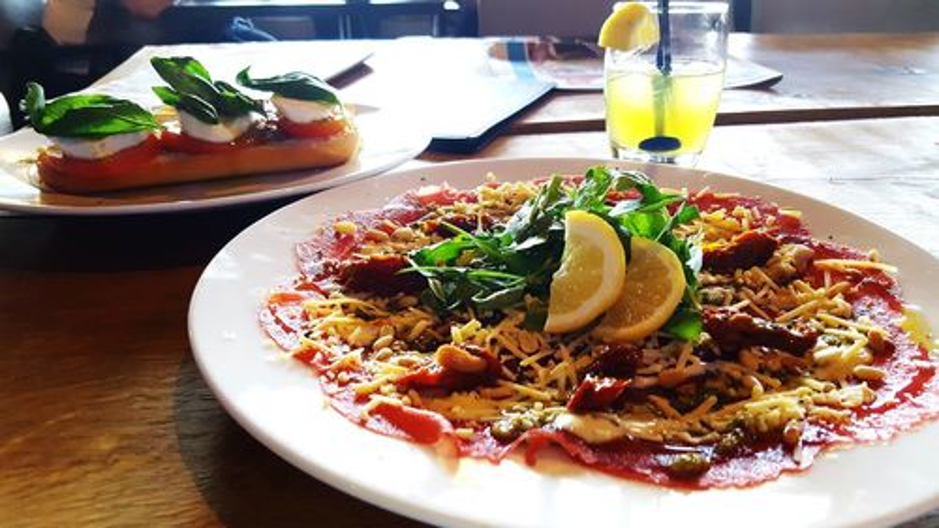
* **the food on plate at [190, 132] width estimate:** 0.07 m.
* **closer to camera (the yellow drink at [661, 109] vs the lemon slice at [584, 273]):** The lemon slice.
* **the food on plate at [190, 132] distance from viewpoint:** 0.75 m.
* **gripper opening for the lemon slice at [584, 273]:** 0.03 m.
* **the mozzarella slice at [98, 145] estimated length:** 0.05 m.
